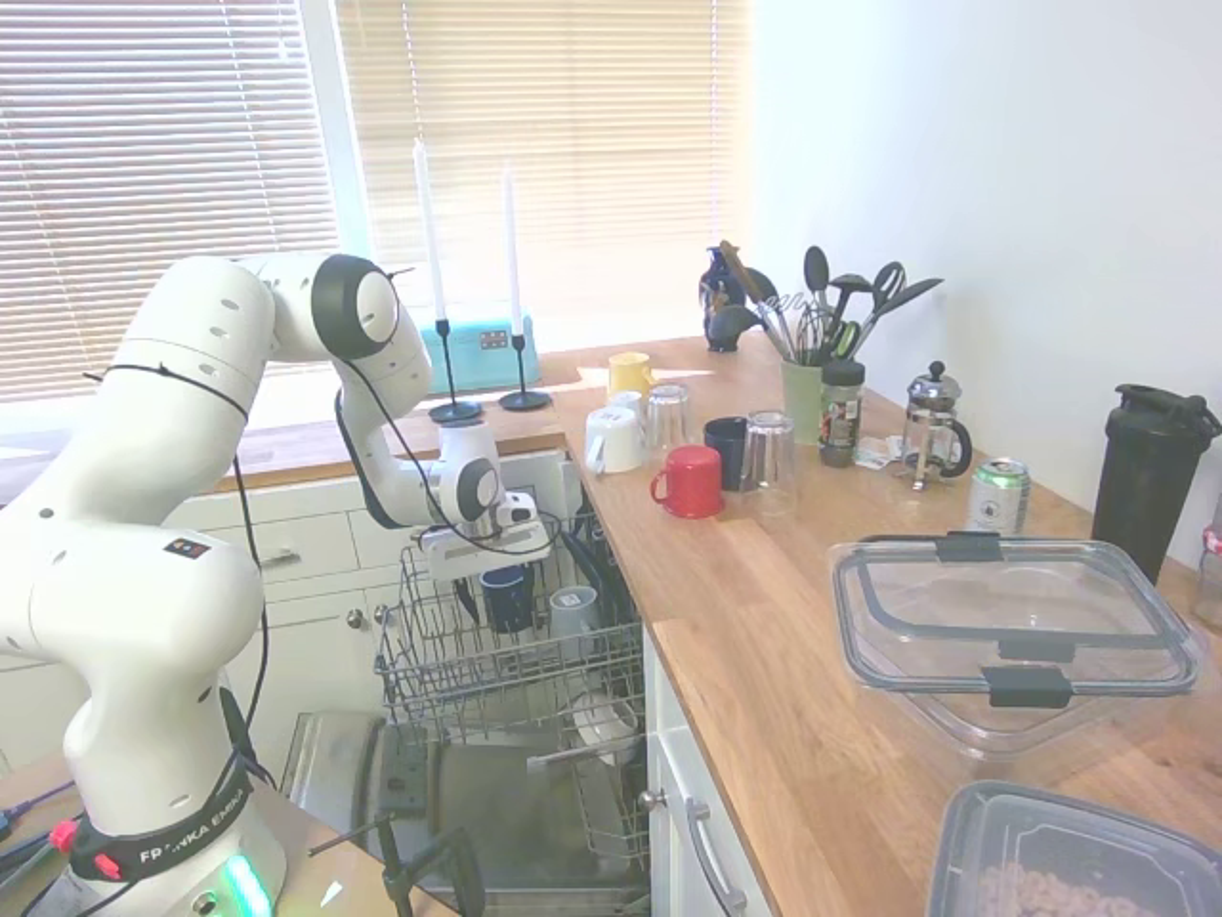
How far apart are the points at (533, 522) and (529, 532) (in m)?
0.024
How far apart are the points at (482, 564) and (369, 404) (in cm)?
39.6
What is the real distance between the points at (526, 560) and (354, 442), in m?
0.373
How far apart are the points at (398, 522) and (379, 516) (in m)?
0.028
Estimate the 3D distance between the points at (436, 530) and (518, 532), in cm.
13.0
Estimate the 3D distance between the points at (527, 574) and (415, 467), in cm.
28.8
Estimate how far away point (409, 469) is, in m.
1.071
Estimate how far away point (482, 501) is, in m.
1.068
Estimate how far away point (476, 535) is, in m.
1.187
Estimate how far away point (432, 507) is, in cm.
105.4
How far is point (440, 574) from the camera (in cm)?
119.9
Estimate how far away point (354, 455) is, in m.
1.006
